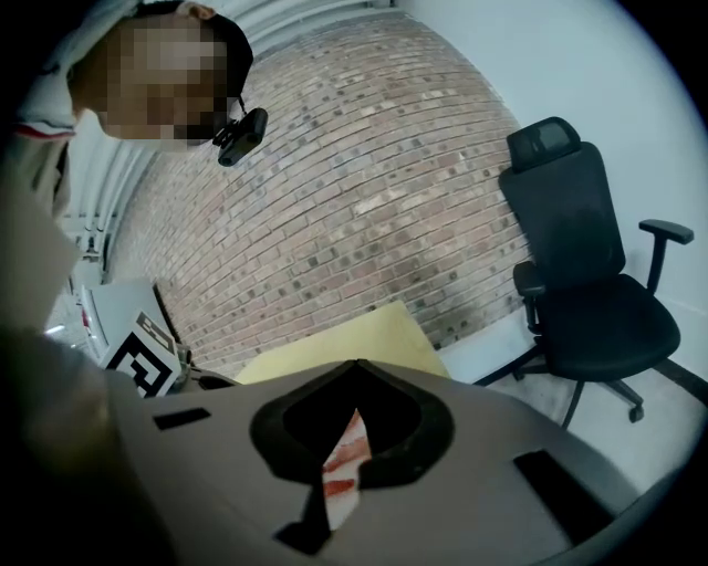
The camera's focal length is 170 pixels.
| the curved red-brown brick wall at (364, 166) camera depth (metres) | 0.61 |
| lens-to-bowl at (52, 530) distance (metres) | Can't see any bowl |
